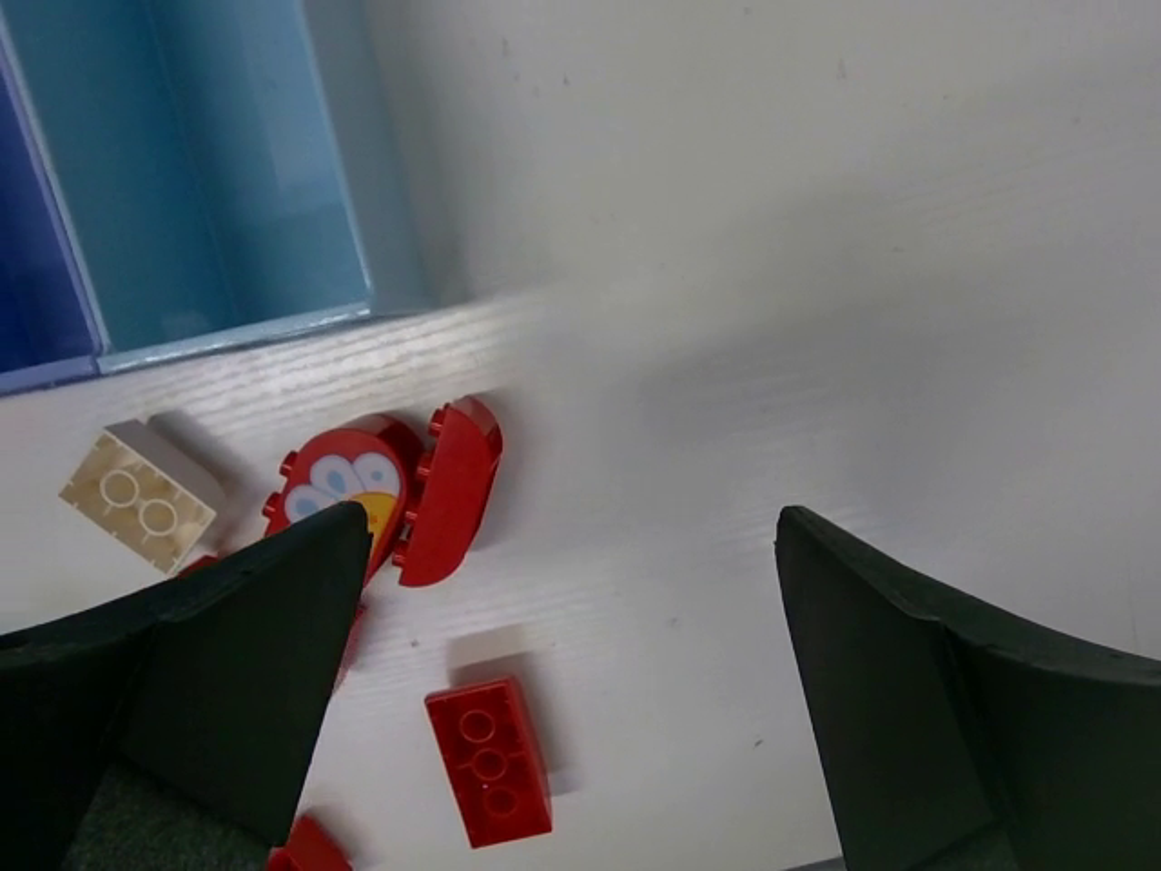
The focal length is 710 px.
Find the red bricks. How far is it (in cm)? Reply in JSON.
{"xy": [487, 763], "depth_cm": 26.2}
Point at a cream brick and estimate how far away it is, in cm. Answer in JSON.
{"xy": [142, 494], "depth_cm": 24.2}
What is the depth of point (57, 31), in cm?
18.7
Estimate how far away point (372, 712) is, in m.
0.28
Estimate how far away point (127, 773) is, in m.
0.07
